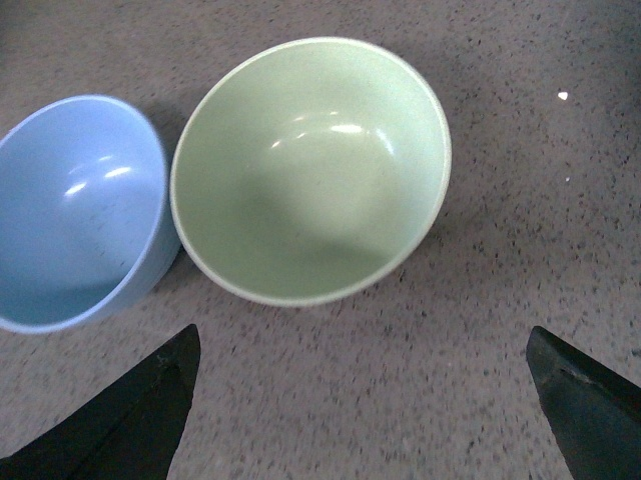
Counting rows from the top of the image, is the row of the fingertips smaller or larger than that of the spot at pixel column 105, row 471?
smaller
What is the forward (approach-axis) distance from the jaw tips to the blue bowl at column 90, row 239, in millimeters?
approximately 153 millimeters
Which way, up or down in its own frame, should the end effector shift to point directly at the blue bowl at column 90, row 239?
down
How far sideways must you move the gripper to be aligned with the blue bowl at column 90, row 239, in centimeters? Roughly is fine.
16 centimeters left
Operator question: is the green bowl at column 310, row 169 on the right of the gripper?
no
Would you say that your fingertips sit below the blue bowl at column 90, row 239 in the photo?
yes
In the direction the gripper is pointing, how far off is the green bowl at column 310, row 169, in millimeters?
approximately 150 millimeters
